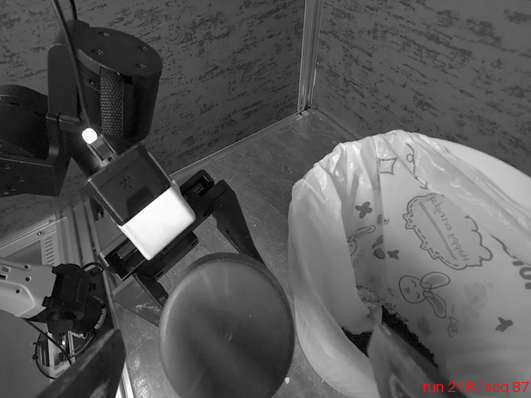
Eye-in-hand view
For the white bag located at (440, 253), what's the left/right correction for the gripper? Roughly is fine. 0.25 meters to the right
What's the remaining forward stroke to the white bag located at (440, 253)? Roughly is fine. 0.21 meters
